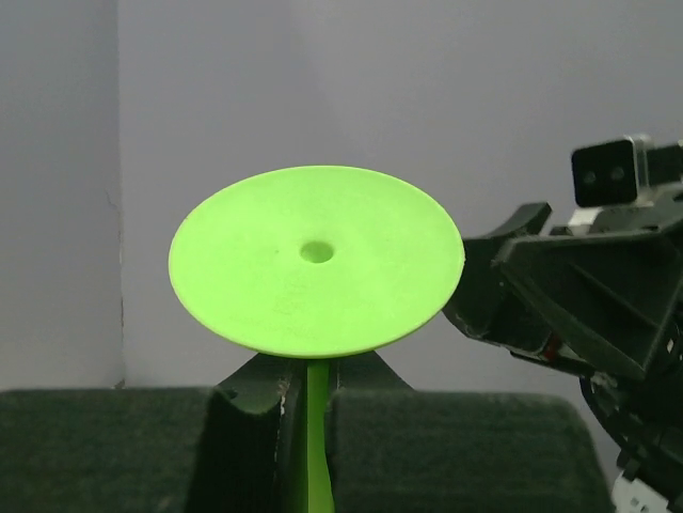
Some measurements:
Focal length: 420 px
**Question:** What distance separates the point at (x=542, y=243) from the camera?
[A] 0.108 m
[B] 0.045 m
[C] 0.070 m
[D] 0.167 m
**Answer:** [D] 0.167 m

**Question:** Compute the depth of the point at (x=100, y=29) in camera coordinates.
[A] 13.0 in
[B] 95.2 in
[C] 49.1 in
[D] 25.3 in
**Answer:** [D] 25.3 in

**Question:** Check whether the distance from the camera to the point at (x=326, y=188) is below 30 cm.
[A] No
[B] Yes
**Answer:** [B] Yes

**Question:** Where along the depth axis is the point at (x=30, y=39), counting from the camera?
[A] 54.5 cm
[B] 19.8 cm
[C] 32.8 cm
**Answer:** [A] 54.5 cm

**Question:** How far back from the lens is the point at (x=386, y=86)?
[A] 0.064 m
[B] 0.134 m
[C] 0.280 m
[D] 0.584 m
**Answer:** [D] 0.584 m

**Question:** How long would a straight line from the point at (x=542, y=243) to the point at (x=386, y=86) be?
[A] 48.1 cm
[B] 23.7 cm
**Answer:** [A] 48.1 cm

